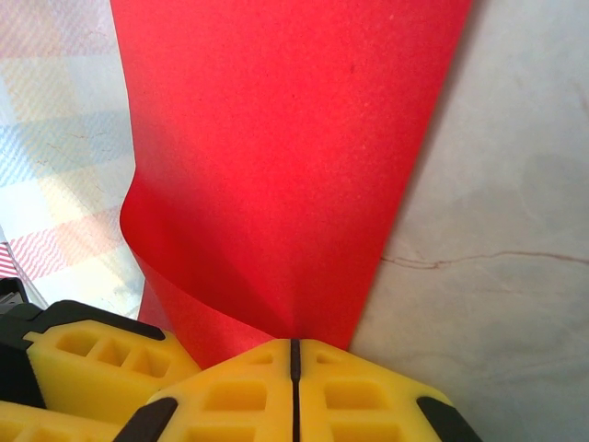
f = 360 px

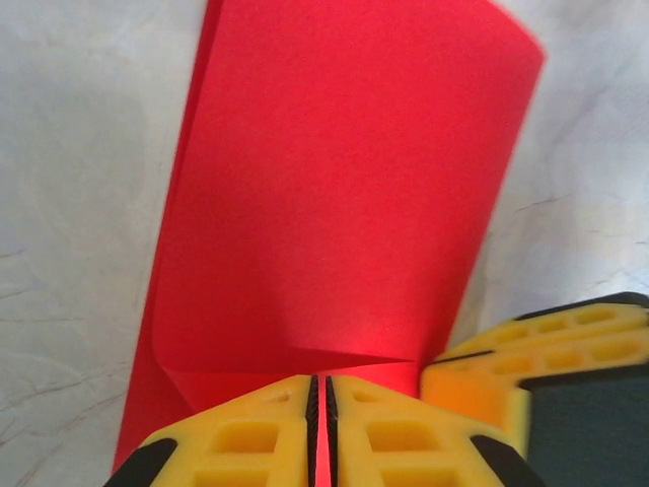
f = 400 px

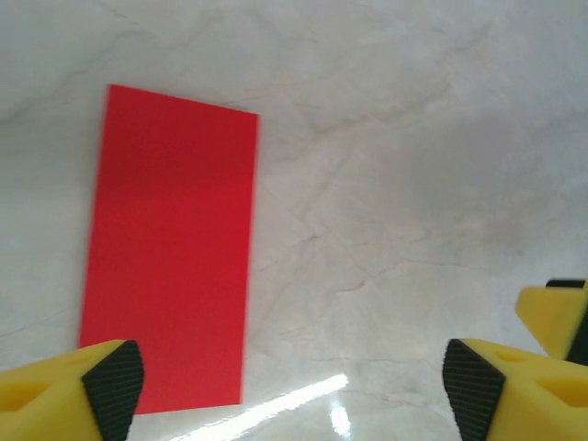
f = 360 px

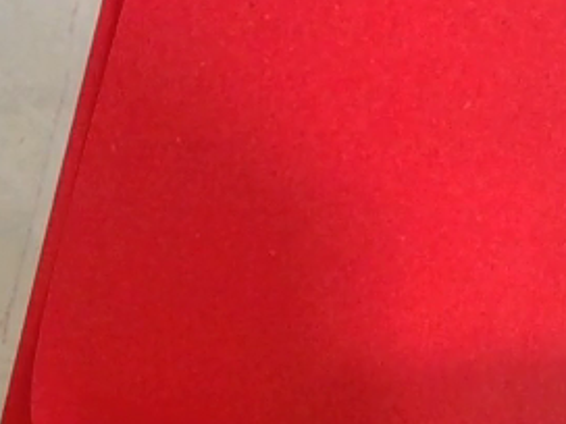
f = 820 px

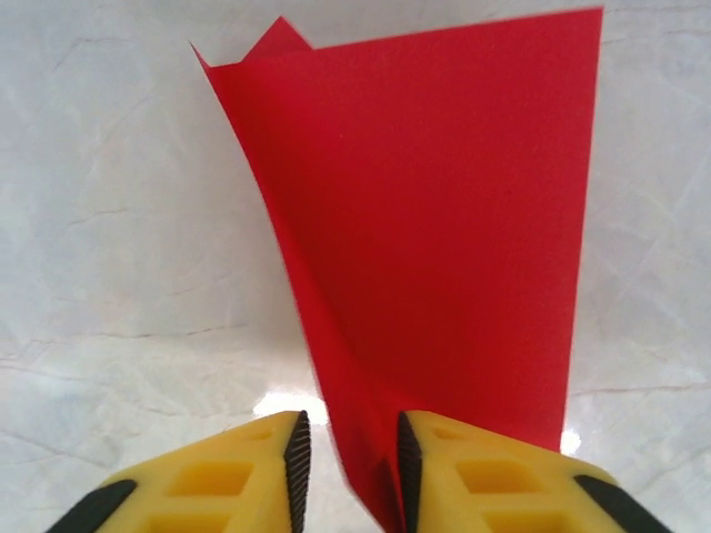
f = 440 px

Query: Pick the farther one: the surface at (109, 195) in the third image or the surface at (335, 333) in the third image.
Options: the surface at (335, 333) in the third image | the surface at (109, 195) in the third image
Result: the surface at (335, 333) in the third image
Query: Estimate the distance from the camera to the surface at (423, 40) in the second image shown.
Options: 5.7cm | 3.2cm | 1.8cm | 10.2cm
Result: 10.2cm
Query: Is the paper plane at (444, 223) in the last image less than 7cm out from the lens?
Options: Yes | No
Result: No
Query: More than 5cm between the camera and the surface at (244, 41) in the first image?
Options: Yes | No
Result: Yes
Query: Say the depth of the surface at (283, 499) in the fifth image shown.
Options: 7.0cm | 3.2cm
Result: 7.0cm
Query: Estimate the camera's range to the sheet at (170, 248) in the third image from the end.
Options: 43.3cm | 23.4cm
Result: 23.4cm
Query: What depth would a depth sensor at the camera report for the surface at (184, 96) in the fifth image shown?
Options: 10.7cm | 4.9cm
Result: 10.7cm
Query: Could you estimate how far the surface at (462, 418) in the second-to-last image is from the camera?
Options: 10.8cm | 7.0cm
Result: 10.8cm
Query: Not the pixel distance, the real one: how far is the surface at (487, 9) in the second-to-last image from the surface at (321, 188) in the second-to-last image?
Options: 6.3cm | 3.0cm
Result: 3.0cm
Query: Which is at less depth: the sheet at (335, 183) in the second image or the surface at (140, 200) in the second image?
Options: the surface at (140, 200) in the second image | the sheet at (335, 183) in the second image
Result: the surface at (140, 200) in the second image
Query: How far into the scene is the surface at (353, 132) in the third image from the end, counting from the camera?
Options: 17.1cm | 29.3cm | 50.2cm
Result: 29.3cm
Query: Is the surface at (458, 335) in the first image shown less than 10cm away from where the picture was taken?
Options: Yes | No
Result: Yes
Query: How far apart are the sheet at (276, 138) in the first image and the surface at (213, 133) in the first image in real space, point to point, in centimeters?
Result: 2.1cm
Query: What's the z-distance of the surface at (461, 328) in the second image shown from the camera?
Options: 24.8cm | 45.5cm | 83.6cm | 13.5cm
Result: 13.5cm
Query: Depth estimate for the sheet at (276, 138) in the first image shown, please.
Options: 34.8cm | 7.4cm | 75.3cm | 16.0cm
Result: 7.4cm
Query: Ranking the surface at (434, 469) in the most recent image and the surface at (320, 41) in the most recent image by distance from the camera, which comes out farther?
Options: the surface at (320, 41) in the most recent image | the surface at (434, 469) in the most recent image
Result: the surface at (320, 41) in the most recent image
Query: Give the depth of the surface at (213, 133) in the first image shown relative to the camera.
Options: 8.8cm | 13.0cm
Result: 8.8cm
